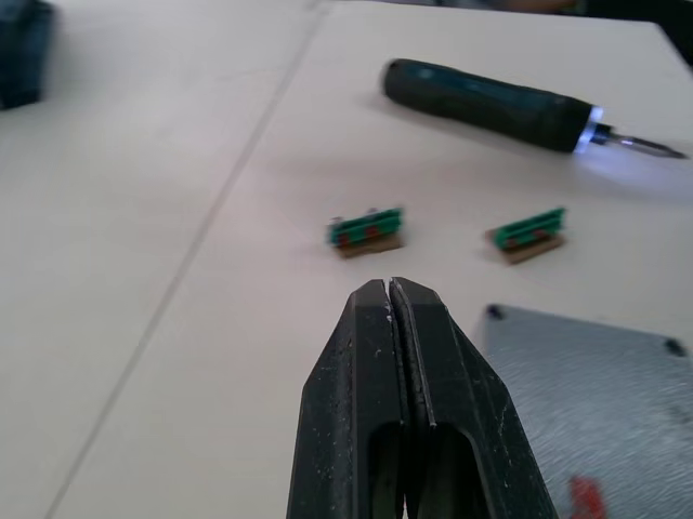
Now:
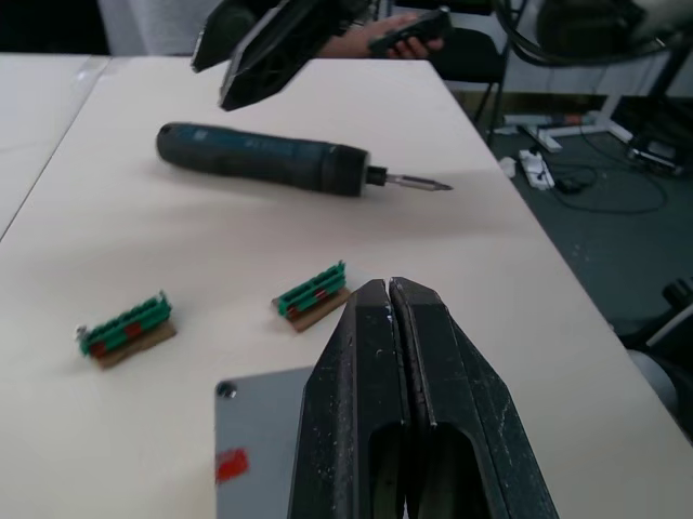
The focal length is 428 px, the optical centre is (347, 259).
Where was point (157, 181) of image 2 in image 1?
[379, 113]
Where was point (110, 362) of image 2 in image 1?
[350, 254]
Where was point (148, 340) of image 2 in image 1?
[380, 243]
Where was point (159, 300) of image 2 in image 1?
[394, 212]
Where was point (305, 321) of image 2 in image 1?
[521, 255]
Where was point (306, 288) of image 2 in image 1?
[527, 224]
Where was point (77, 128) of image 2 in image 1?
[309, 59]
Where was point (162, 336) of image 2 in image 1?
[391, 246]
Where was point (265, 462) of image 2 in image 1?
[524, 346]
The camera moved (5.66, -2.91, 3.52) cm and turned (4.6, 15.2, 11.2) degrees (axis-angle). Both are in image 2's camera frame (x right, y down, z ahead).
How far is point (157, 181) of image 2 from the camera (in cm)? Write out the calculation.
In image 1: (379, 113)
Lens distortion: small
Without the rotation = (379, 113) rotated by (-4.6, -15.2, -11.2) degrees = (240, 155)
Disparity in x = 240 − 157 = 83 px
Pixels from centre = 240 − 347 = -107 px
Depth = (focal length × move right − pixels from centre × move ahead) / disparity = (428 × 5.66 − (-107) × 3.52) / 83 = (2422.48 − (-376.64)) / 83 = 2799.12 / 83 = 33.7 cm
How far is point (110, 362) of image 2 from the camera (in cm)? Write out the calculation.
In image 1: (350, 254)
Lens distortion: small
Without the rotation = (350, 254) rotated by (-4.6, -15.2, -11.2) degrees = (237, 300)
Disparity in x = 237 − 110 = 127 px
Pixels from centre = 237 − 347 = -110 px
Depth = (focal length × move right − pixels from centre × move ahead) / disparity = (428 × 5.66 − (-110) × 3.52) / 127 = (2422.48 − (-387.2)) / 127 = 2809.68 / 127 = 22.1 cm
